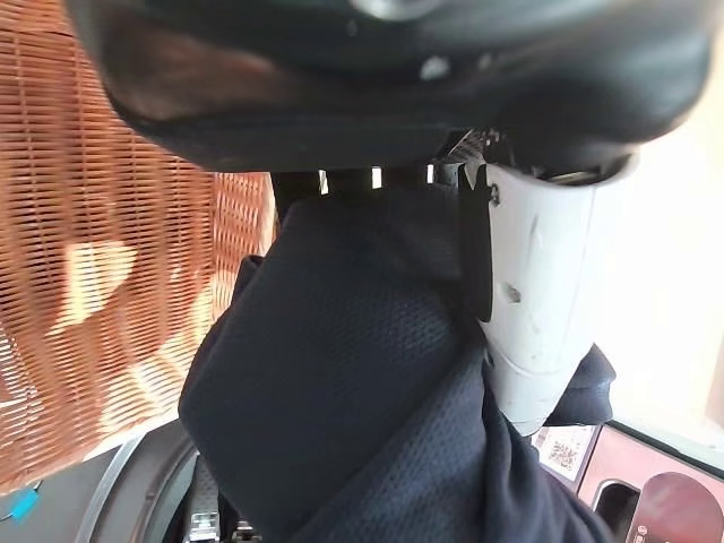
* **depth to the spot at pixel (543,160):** 4.5 centimeters
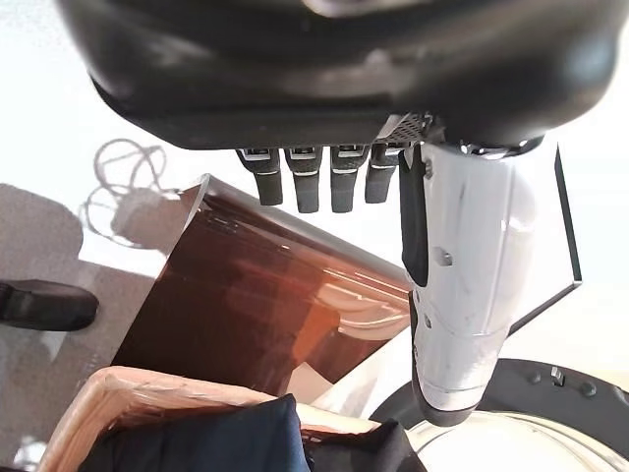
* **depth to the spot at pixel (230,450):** 16.0 centimeters
